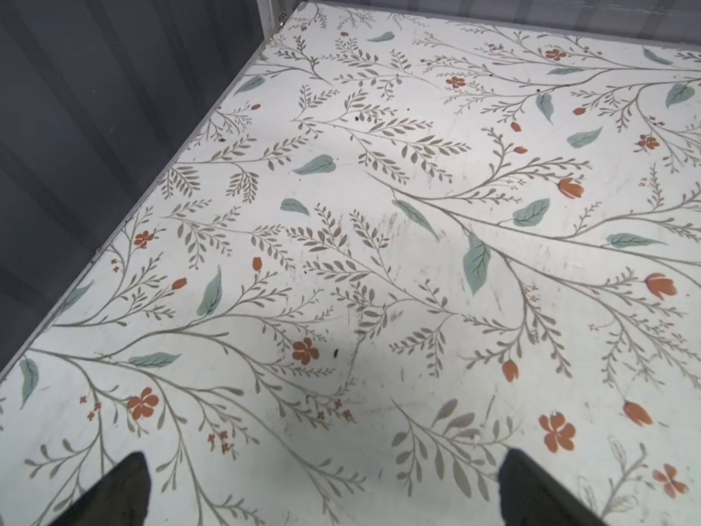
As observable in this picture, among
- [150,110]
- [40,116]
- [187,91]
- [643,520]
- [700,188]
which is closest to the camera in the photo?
[643,520]

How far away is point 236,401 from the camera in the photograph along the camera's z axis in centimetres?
18.2

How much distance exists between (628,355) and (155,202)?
0.304 meters

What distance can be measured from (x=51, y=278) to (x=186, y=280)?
0.409 feet

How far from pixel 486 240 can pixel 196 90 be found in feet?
1.004

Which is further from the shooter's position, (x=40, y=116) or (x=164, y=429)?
(x=40, y=116)

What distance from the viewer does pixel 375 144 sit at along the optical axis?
0.276 metres

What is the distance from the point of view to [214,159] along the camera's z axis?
273 mm

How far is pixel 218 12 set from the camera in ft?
1.152

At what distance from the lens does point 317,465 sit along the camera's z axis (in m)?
0.168

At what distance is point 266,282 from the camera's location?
8.56 inches

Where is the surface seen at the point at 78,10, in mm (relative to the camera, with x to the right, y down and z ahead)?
(-182, -158, 226)

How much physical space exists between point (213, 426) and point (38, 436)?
0.308 ft

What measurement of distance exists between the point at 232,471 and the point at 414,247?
0.154m

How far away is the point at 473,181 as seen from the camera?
25.6 centimetres

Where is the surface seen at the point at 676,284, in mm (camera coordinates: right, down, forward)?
(181, 12, 213)

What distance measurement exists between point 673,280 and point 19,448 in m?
0.365

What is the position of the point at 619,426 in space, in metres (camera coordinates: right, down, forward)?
(0.125, 0.072, 0.176)

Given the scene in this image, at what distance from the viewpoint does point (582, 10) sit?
0.367 meters

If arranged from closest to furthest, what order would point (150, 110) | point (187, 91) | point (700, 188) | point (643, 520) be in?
point (643, 520) < point (700, 188) < point (150, 110) < point (187, 91)

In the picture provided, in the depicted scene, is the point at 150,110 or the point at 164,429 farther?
the point at 150,110

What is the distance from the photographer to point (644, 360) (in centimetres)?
19.2

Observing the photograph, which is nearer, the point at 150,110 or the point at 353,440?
the point at 353,440
